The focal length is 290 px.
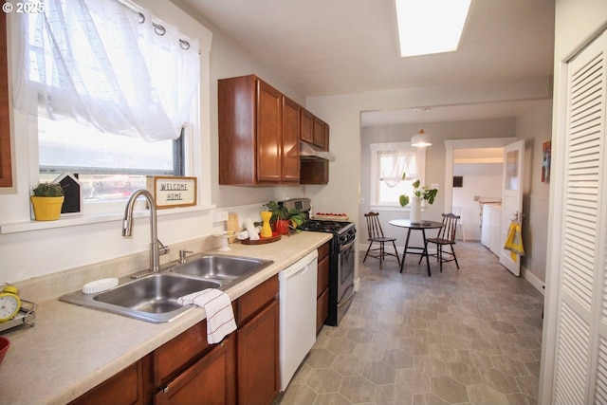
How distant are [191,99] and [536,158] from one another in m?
4.55

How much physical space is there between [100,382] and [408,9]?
200 centimetres

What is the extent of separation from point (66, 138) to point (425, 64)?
2761 mm

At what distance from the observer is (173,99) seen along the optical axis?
1643mm

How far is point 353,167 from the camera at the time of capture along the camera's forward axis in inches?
140

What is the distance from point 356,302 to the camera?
130 inches

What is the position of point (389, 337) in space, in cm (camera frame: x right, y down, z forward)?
(75, 118, 253)

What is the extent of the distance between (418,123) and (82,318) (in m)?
5.64

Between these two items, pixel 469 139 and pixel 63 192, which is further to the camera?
pixel 469 139

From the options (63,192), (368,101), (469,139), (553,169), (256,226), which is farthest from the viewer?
(469,139)

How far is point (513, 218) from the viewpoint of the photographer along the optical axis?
4.36 m

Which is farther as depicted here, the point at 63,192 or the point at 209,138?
the point at 209,138

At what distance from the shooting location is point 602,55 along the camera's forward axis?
1.18m

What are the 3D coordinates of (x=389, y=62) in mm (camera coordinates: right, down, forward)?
(783, -1281, 2637)

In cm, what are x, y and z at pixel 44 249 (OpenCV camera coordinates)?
(-104, 19, 116)

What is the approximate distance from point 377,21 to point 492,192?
260 inches

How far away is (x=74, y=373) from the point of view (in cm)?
73

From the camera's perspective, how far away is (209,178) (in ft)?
6.70

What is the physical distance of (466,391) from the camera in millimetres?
1876

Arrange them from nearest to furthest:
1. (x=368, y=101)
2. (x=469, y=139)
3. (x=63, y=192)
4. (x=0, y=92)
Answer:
(x=0, y=92), (x=63, y=192), (x=368, y=101), (x=469, y=139)

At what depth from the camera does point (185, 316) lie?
1.03 meters

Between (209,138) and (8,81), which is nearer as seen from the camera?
(8,81)

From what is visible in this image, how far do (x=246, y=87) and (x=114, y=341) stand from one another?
1.70m
